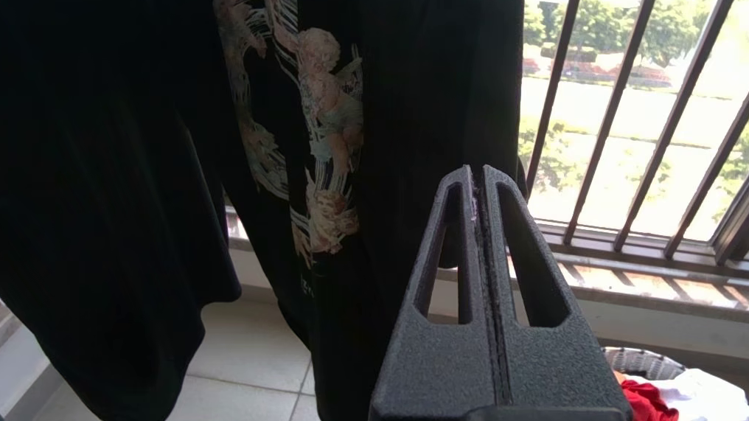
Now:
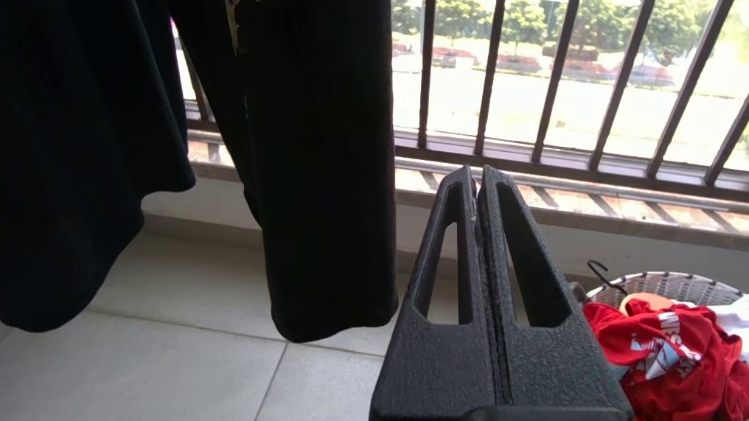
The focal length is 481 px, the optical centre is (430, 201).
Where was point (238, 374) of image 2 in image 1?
out of view
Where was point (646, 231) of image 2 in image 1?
[613, 299]
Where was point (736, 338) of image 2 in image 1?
[675, 411]
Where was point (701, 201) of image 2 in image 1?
[662, 269]
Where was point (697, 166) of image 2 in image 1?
[660, 237]
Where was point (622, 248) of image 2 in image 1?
[593, 311]
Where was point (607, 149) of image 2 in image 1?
[581, 218]
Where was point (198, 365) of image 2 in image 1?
[222, 416]
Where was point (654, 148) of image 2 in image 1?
[620, 224]
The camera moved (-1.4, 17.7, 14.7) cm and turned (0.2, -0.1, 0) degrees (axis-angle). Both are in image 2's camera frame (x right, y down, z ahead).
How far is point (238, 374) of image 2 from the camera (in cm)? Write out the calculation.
Match in image 1: out of view, so can't triangulate
Depth by eye ≈ 98.6 cm
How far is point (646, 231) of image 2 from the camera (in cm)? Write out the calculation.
Match in image 1: (613, 299)
Lens distortion: small
With the camera's turn undone = (613, 299) rotated by (-0.2, 0.1, 0) degrees = (614, 301)
Disparity in y = 301 - 231 = 70 px
Pixels from centre = 301 - 201 = 100 px
Depth = (focal length × move down - pixels from centre × move ahead) / disparity = (481 × 17.7 - 100 × 14.7) / 70 = (8513.7 - 1470) / 70 = 7043.7 / 70 = 100.6 cm
